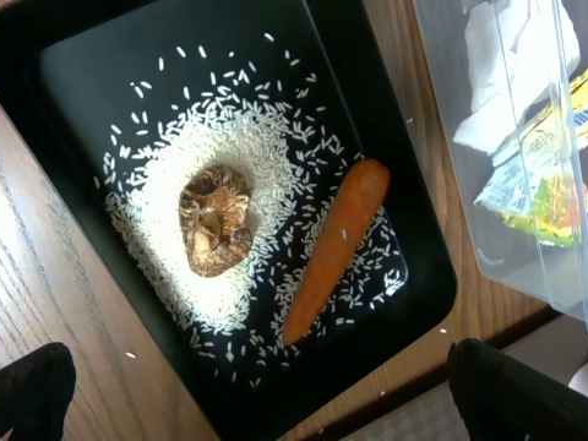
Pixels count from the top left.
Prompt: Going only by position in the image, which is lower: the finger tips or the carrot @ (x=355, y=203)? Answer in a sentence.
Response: In the image, the finger tips appear lower than the carrot @ (x=355, y=203).

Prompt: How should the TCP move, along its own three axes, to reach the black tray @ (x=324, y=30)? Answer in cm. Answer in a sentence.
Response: Move 3.9 centimeters to the right, 7.1 centimeters up and 20.4 centimeters forward.

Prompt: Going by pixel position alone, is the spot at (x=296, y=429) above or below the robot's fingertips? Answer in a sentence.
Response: In the shot, the spot at (x=296, y=429) is below the robot's fingertips.

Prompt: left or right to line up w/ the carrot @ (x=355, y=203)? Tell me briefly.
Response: Right!

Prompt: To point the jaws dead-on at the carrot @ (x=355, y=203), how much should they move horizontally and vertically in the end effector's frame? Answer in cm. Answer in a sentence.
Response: The sideways and vertical offset from the gripper's axis to the carrot @ (x=355, y=203) is 5.9 centimeters to the right and 2.9 centimeters down.

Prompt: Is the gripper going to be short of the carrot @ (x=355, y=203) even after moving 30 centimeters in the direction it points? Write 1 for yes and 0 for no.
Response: 0

